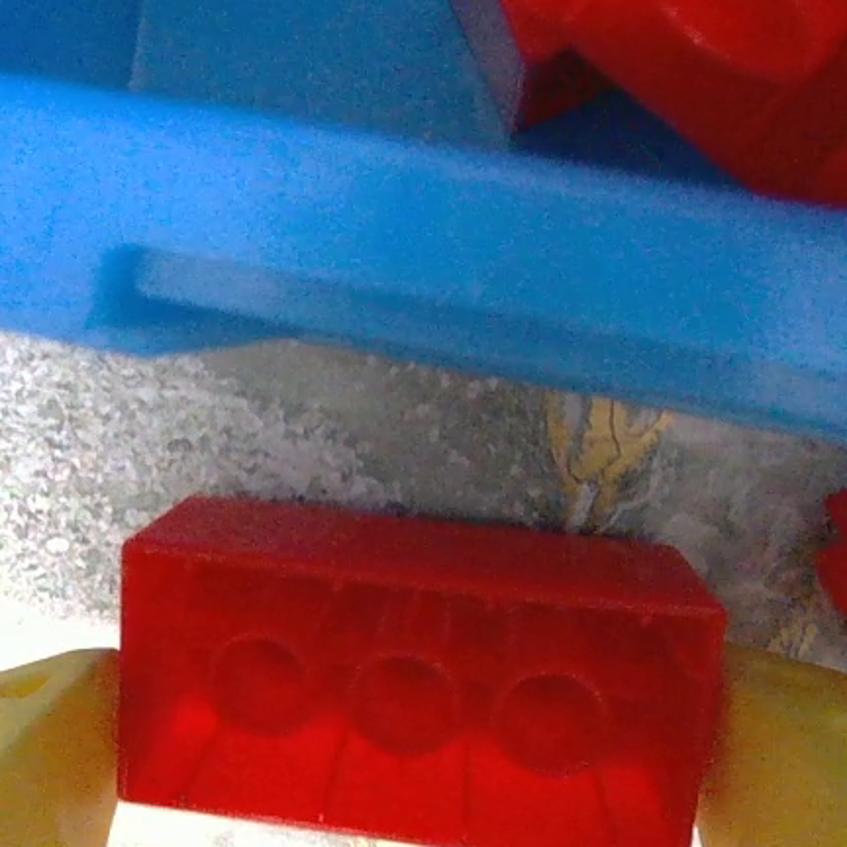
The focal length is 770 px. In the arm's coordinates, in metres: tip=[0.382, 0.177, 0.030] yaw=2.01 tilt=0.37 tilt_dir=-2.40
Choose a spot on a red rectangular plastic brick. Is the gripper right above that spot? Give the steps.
Red rectangular plastic brick: pixel (422, 677)
Spot straight below the gripper: (403, 682)
Gap right in the image ≈ 0.004 m
Gap up in the image ≈ 0.006 m
Image right, in the arm's axes = (cos(yaw), sin(yaw)) = (cos(2.01), sin(2.01)) = (-0.425, 0.905)
Image up, in the arm's axes = (-sin(yaw), cos(yaw)) = (-0.905, -0.425)
Move = gap right × image right + gap up × image up = 0.004 × (-0.425, 0.905) + 0.006 × (-0.905, -0.425) = (-0.007, 0.001) m
Goal = tip + move = (0.382, 0.177) + (-0.007, 0.001) = (0.375, 0.178) m
Distance to move = √((-0.007)² + 0.001²) = 0.007 m
Lined up (within 0.02 m)? 0.007 < 0.02, so yes
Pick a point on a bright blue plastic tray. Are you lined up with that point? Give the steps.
Bright blue plastic tray: pixel (353, 255)
Spot straight below the gripper: (403, 682)
Gap right in the image ≈ 0.003 m
Gap up in the image ≈ 0.047 m
Image right, in the arm's axes = (cos(yaw), sin(yaw)) = (cos(2.01), sin(2.01)) = (-0.425, 0.905)
Image up, in the arm's axes = (-sin(yaw), cos(yaw)) = (-0.905, -0.425)
Move = gap right × image right + gap up × image up = 0.003 × (-0.425, 0.905) + 0.047 × (-0.905, -0.425) = (-0.044, -0.017) m
Goal = tip + move = (0.382, 0.177) + (-0.044, -0.017) = (0.338, 0.160) m
Distance to move = √((-0.044)² + (-0.017)²) = 0.047 m
Lined up (within 0.02 m)? 0.047 ≥ 0.02, so no
